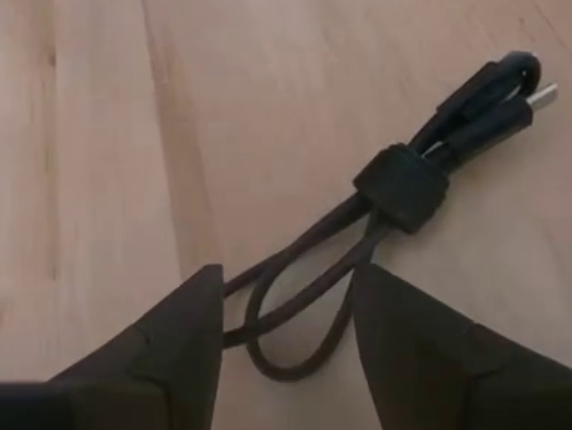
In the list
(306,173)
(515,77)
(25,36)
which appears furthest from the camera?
(25,36)

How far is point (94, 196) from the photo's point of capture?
0.167 m

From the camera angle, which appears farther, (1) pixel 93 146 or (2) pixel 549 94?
(1) pixel 93 146

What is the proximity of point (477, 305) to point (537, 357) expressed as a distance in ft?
0.162

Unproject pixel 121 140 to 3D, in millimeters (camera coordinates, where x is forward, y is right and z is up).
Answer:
(171, -61, 27)

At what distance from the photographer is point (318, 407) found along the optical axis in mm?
120

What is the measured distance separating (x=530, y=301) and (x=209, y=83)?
0.390 feet

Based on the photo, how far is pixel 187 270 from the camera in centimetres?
14.5

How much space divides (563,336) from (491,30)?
0.279 feet

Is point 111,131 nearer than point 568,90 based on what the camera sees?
No

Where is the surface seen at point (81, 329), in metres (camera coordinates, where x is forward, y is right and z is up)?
(0.150, -0.066, -0.037)

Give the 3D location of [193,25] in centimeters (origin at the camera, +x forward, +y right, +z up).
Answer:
(17.9, -3.6, 7.3)

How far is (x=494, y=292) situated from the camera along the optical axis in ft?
0.385

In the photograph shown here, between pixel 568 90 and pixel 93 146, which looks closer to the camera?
pixel 568 90

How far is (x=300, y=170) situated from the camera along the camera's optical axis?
0.473 ft

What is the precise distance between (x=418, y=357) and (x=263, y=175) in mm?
83

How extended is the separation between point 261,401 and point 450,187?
0.075 metres

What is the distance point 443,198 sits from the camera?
0.122 m

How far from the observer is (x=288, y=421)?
12.1 centimetres

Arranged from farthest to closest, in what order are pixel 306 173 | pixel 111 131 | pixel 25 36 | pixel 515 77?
pixel 25 36, pixel 111 131, pixel 306 173, pixel 515 77

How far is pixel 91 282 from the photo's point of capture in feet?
0.508

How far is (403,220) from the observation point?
0.118m

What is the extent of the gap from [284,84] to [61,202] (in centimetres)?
9.3
